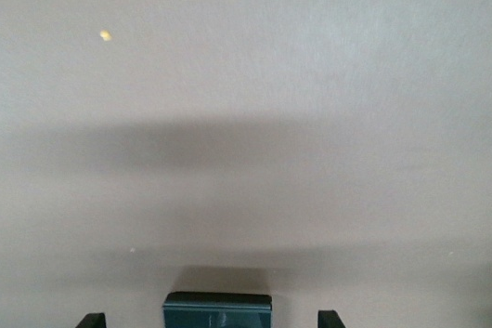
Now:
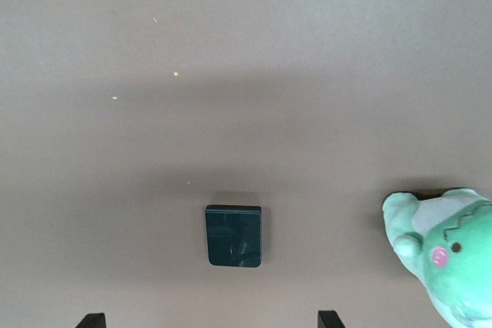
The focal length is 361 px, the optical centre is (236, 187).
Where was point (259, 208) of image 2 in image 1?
[267, 299]
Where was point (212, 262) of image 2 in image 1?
out of view
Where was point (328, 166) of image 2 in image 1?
[401, 219]
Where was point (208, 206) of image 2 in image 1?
[169, 296]
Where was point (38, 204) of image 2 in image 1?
out of view
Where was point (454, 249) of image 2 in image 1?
out of view
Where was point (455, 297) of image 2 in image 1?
out of view
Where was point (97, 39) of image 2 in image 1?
out of view
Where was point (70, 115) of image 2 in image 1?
out of view
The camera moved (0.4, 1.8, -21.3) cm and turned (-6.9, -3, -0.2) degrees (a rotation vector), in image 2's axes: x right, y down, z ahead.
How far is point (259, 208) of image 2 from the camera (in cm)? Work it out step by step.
In image 1: (267, 299)
Lens distortion: small
With the camera's turn undone = (267, 299) rotated by (6.9, 3, 0.2) degrees = (285, 253)
Disparity in y = 253 − 208 = 45 px
Pixels from centre = 253 − 187 = 66 px
Depth = (focal length × move down − pixels from centre × move ahead) ÷ disparity = (361 × 1.8 − 66 × (-21.3)) ÷ 45 = (649.8 − (-1405.8)) ÷ 45 = 2055.6 ÷ 45 = 45.7 cm
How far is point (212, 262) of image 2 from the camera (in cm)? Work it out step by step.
In image 1: out of view, so can't triangulate
Depth by eye ≈ 48.4 cm
